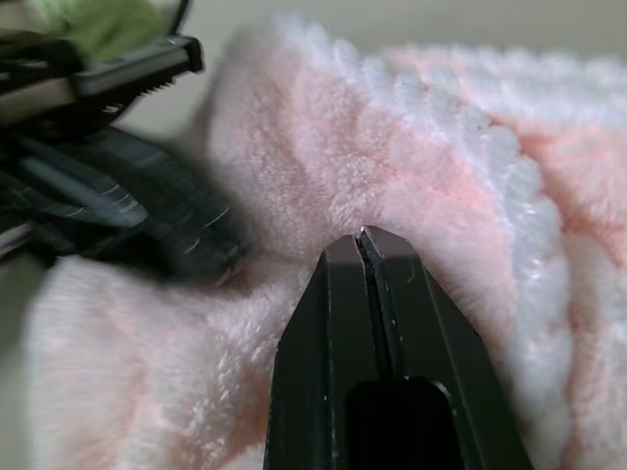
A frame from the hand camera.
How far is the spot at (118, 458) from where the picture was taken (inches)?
I'd estimate 2.9 in.

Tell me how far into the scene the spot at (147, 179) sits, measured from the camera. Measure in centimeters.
I'd estimate 9.8 cm.

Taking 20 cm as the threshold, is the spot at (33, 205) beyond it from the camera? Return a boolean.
false

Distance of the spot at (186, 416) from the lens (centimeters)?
It's 7.2 cm away.

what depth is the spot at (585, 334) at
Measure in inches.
The camera is 2.7 in from the spot at (585, 334).

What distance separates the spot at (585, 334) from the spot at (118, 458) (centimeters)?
Around 7.7 cm.

